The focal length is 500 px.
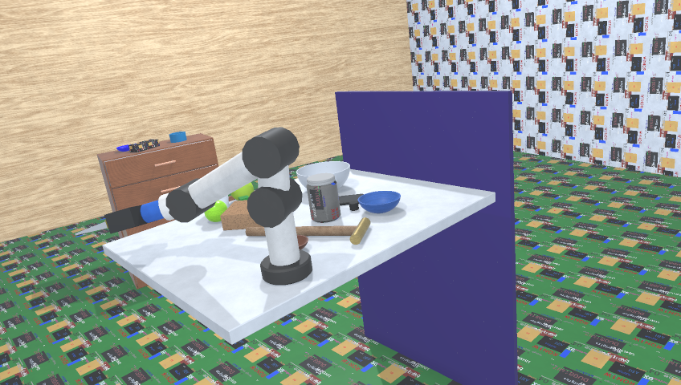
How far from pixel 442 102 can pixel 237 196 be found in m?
0.710

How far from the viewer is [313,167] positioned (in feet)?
5.607

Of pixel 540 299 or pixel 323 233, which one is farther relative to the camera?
pixel 540 299

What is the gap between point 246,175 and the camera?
1.034 meters

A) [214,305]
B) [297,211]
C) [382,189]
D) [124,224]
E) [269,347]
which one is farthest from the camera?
[269,347]

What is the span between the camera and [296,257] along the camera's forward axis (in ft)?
3.482

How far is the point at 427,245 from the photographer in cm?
178.0

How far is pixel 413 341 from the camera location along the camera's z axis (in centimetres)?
199.0

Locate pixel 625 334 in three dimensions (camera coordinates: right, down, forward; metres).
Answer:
(1.138, 0.568, 2.012)

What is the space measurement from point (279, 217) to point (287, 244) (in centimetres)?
7.2

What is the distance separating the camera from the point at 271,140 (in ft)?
3.119

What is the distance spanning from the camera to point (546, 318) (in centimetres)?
218.2

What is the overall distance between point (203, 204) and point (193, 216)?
0.038 m

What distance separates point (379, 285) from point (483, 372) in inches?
20.12

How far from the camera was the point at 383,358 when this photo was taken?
6.739ft

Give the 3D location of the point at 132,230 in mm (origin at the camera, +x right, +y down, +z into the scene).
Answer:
(-1101, 202, 2677)

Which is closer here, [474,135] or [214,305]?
[214,305]

